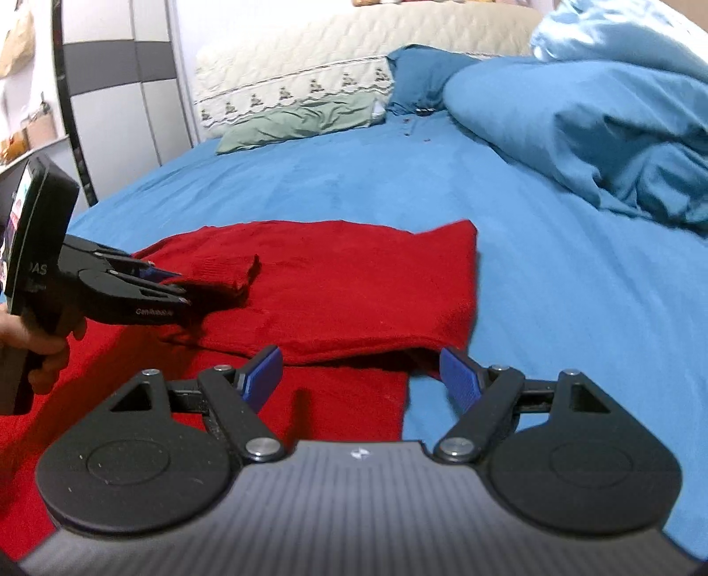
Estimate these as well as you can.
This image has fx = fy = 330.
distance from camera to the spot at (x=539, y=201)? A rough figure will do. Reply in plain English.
About 36 centimetres from the camera.
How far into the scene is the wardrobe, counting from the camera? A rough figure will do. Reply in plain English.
It's about 114 centimetres away.
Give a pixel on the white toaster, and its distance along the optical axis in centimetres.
I can't answer that: there isn't a white toaster in the photo.
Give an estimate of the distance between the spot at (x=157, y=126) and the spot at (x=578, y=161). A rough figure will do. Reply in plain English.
It comes to 195 centimetres.
